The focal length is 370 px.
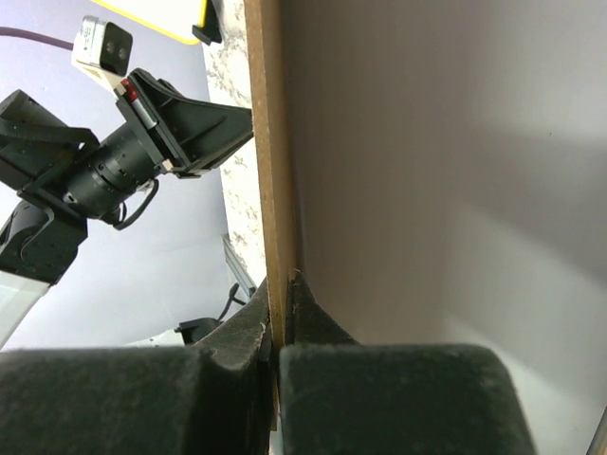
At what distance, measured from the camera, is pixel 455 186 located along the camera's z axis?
209 millimetres

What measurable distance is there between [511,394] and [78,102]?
2.449 ft

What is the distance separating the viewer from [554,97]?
0.147 m

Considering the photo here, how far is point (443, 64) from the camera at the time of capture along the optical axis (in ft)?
0.637

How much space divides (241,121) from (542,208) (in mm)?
251

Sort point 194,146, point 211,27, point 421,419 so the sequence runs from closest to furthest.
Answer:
point 421,419
point 194,146
point 211,27

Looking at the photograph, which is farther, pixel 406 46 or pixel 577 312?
pixel 406 46

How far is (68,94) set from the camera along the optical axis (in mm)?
607

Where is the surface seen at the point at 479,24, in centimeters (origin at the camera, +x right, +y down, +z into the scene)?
(7.8, -9.3, 16.6)

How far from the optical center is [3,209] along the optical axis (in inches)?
25.14

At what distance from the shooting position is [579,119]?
135 mm

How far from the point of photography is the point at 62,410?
3.0 cm

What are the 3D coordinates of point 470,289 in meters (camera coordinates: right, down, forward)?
(0.096, 0.035, 0.217)

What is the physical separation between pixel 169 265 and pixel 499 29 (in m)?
0.780

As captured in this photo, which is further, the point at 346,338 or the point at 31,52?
the point at 31,52

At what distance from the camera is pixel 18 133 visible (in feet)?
0.962

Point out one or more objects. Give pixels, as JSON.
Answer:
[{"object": "board", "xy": [266, 142]}]

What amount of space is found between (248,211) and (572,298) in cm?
48.5
